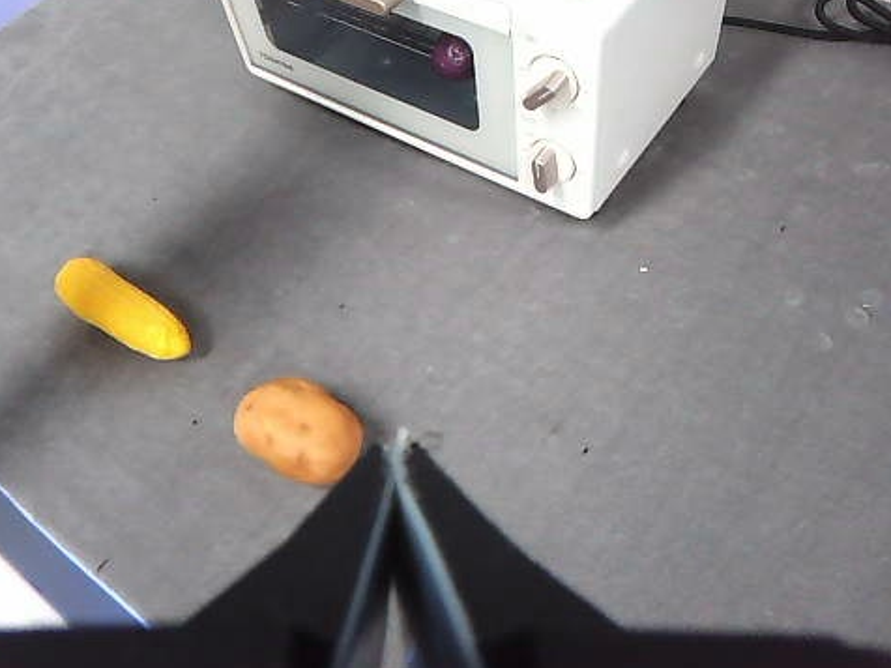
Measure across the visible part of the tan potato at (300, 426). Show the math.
Physical span ≈ 6.0 cm
Opposite edges: (273, 468), (325, 390)
Apparent span = sqrt((325 - 273)^2 + (468 - 390)^2) = 94 px
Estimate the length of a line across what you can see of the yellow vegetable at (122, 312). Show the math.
Physical span ≈ 4.2 cm
Opposite edges: (108, 334), (140, 288)
Apparent span = sqrt((140 - 108)^2 + (334 - 288)^2) = 56 px
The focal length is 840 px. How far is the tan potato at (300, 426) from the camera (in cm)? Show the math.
Distance = focal length * physical span / apparent span = 840 * 6.0 / 94 = 53.6 cm
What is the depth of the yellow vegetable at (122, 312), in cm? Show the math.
Distance = focal length * physical span / apparent span = 840 * 4.2 / 56 = 63.0 cm
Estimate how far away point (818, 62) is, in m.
0.73
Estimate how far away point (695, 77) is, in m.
0.70
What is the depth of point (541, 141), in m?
0.60
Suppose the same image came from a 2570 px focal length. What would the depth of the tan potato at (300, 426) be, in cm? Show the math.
Distance = focal length * physical span / apparent span = 2570 * 6.0 / 94 = 164.0 cm
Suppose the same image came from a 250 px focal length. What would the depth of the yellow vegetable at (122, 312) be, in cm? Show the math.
Distance = focal length * physical span / apparent span = 250 * 4.2 / 56 = 18.8 cm
